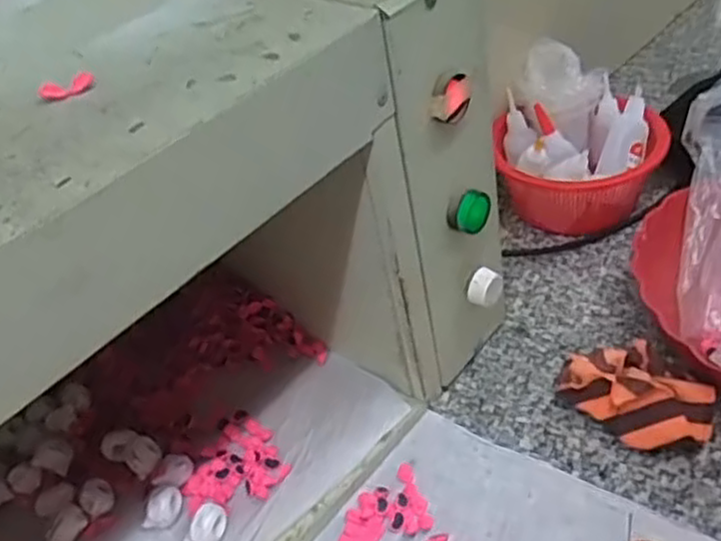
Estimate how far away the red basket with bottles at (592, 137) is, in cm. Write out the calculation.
Edge pixels: (607, 75), (521, 220)
Real size ≈ 14.6 cm
Size in pixels = √((607 - 521)² + (220 - 75)²) = 169 px
Focal length ≈ 740 px
Depth = focal length · real size / size in pixels = 740 · 14.6 / 169 = 63.9 cm
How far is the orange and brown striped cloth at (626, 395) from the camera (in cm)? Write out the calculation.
Edge pixels: (573, 354), (705, 443)
Real size ≈ 10.6 cm
Size in pixels = √((705 - 573)² + (443 - 354)²) = 159 px
Depth = focal length · real size / size in pixels = 740 · 10.6 / 159 = 49.3 cm
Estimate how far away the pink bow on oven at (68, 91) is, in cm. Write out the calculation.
Edge pixels: (38, 96), (94, 79)
Real size ≈ 2.6 cm
Size in pixels = √((94 - 38)² + (96 - 79)²) = 59 px
Depth = focal length · real size / size in pixels = 740 · 2.6 / 59 = 32.6 cm
